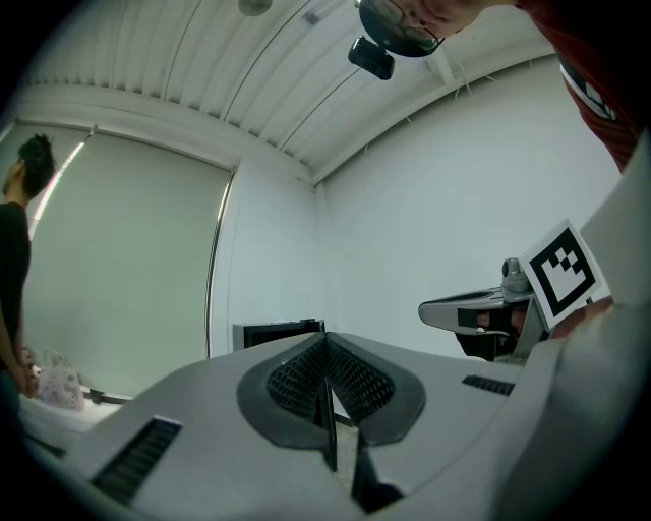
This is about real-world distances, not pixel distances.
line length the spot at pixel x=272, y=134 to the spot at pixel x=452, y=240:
2.19 m.
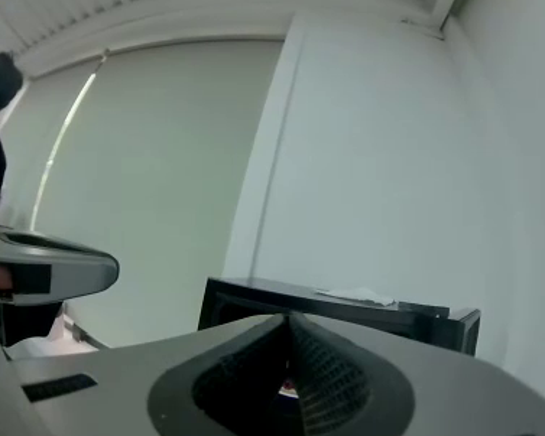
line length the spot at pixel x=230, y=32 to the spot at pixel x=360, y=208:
1.63 m.
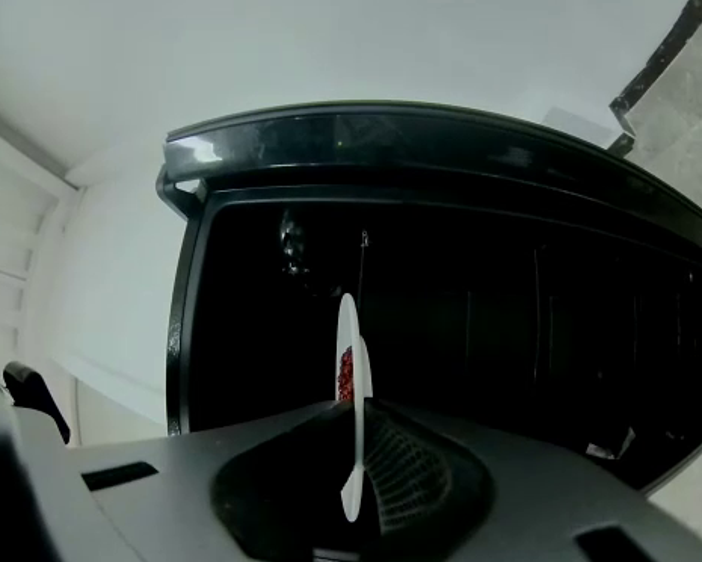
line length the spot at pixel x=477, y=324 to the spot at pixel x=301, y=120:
0.46 m.
